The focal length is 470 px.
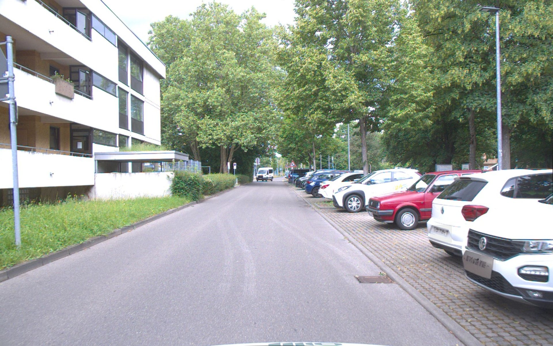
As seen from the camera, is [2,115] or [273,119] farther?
[273,119]

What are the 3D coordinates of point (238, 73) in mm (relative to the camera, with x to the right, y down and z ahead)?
(-4777, -10289, 52066)

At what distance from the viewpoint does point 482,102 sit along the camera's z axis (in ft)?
76.1

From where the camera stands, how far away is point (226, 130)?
173 feet

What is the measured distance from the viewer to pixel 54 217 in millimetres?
11323

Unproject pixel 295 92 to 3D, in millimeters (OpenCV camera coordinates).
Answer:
(686, -3394, 21410)

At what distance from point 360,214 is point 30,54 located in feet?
50.4

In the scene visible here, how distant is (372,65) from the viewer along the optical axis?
1916 centimetres

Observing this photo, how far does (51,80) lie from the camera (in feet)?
62.2

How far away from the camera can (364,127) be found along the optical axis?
20.9 metres

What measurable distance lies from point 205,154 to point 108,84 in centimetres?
3888

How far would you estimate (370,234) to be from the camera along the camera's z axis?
11403 millimetres

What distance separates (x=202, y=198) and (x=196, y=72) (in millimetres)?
33064

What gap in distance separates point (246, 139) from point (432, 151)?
21161 millimetres

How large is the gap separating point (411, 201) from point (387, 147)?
33.2m

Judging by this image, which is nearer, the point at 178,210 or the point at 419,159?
the point at 178,210

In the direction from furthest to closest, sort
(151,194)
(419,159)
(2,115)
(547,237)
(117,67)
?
(419,159)
(117,67)
(151,194)
(2,115)
(547,237)

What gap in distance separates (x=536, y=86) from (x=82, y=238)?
2246 cm

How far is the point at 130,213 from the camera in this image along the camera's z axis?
13.8 metres

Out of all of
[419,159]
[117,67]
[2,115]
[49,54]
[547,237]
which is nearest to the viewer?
[547,237]

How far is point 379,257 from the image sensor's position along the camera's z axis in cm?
838

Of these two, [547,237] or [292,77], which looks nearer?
[547,237]

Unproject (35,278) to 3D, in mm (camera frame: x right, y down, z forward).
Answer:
(-3624, 1520, 6874)
